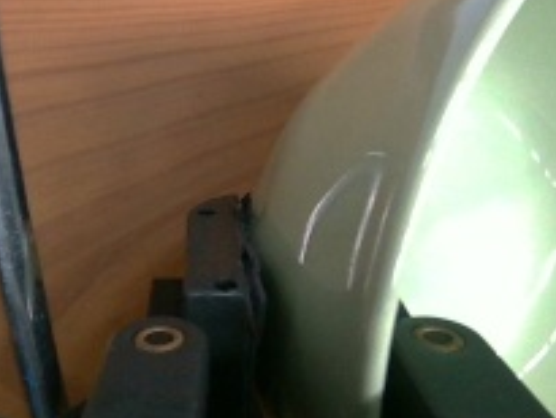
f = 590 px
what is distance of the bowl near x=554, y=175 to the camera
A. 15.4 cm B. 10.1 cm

A

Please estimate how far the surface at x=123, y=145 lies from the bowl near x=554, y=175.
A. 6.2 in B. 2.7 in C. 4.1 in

C

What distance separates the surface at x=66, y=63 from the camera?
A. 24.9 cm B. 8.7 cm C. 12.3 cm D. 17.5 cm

C

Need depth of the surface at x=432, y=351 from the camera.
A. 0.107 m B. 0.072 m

B

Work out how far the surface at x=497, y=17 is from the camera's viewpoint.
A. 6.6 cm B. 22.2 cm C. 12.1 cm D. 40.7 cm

A

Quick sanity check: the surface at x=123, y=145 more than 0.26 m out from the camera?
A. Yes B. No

B

